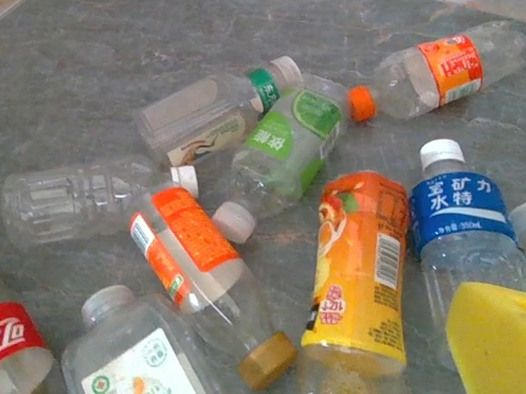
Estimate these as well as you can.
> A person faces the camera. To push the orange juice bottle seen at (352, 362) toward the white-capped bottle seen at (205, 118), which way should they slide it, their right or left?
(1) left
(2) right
2
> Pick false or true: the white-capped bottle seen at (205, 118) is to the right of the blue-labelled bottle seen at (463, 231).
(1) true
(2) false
2
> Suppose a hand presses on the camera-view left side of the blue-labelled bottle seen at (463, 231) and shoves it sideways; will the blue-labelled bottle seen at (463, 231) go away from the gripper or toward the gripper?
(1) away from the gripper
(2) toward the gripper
1
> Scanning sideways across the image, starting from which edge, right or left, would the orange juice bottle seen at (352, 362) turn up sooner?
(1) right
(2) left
1
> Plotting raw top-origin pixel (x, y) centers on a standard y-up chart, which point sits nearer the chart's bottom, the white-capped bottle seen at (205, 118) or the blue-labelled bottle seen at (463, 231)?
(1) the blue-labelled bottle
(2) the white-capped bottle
2
